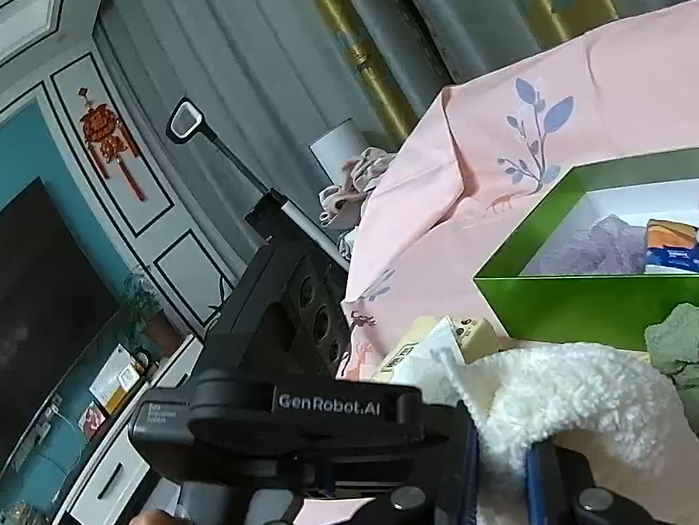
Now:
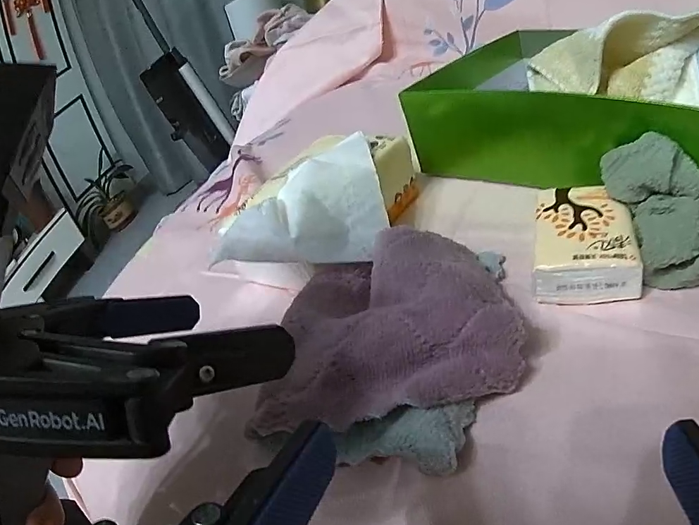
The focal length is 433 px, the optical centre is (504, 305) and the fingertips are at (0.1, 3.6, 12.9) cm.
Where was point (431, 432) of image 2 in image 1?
out of view
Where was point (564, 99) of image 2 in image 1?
[610, 280]
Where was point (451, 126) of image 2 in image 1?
[524, 297]
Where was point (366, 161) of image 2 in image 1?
[455, 354]
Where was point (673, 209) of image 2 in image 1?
out of view
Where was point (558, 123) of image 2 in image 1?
[611, 291]
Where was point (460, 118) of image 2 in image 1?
[530, 291]
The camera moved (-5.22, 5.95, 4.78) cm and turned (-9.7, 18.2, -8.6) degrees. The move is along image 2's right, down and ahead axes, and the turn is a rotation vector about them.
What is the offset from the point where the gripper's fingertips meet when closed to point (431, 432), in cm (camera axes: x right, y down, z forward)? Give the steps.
In image 1: out of view, so can't triangulate
Estimated depth ≈ 15.5 cm
Right of the camera ≈ -2.7 cm
Down from the camera ≈ 4.7 cm
From the fingertips = (right, down, depth) - fingertips = (-2.7, 4.7, 15.5) - (0.1, 3.6, 12.9) = (-2.8, 1.1, 2.6) cm
Would closing now pinch that exact spot? no
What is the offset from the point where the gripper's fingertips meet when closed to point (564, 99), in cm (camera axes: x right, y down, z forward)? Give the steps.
In image 1: (610, 280)
Lens distortion: too large to triangulate
Estimated depth ≈ 22.9 cm
Right of the camera ≈ 3.5 cm
Down from the camera ≈ -11.9 cm
From the fingertips = (right, down, depth) - fingertips = (3.5, -11.9, 22.9) - (0.1, 3.6, 12.9) = (3.4, -15.5, 10.0) cm
Would closing now pinch that exact spot? no
